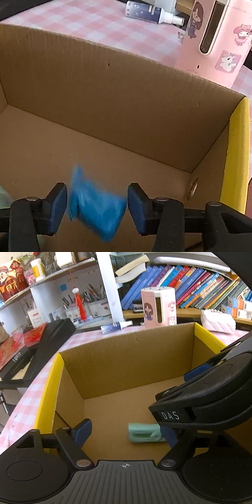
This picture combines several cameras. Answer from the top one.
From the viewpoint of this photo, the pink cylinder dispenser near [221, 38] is 0.23 m away.
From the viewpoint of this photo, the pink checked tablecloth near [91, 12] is 0.45 m away.
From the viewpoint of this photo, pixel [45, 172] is 0.23 m away.
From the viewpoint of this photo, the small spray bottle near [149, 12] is 0.43 m away.
